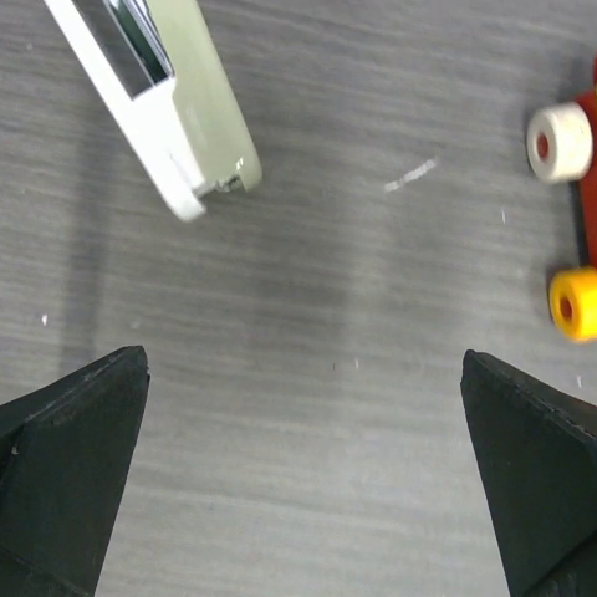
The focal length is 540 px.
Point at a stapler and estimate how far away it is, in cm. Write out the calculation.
Location: (190, 112)
Edge pixels: (112, 115), (217, 53)
Apparent size = sqrt((217 - 112)^2 + (115 - 53)^2) = 122 px
Actual size ≈ 4.2 cm
Distance from the camera = focal length * actual size / apparent size = 540 * 4.2 / 122 = 18.6 cm
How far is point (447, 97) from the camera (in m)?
0.215
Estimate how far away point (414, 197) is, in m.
0.219
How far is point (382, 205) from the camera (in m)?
0.219
